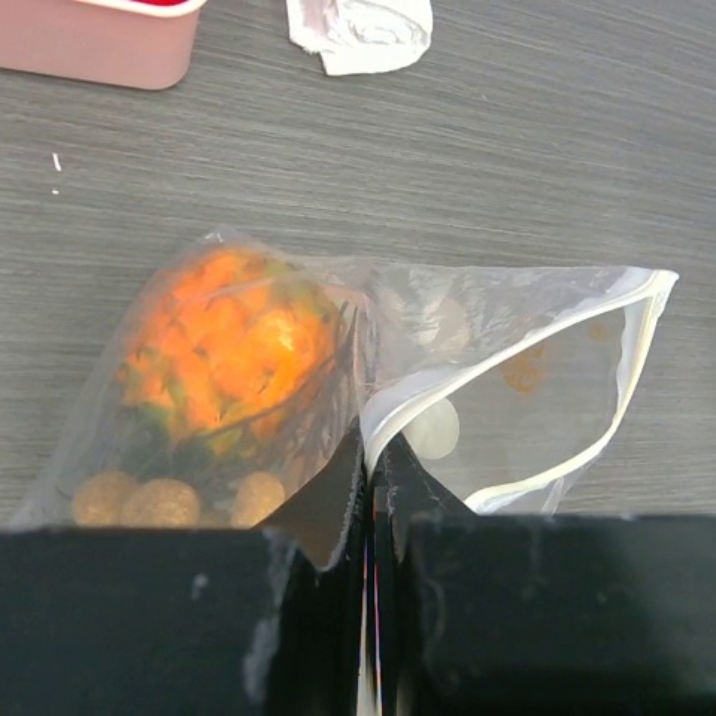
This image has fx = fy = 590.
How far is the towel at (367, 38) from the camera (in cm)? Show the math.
True size ≈ 9.3 cm
Endpoints: (290, 38), (430, 38)
Apparent size = 430 − 290 = 140 px
Depth = focal length × true size / apparent size = 590 × 9.3 / 140 = 39.2 cm
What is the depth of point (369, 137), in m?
0.399
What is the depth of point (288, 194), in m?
0.372
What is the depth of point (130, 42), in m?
0.295
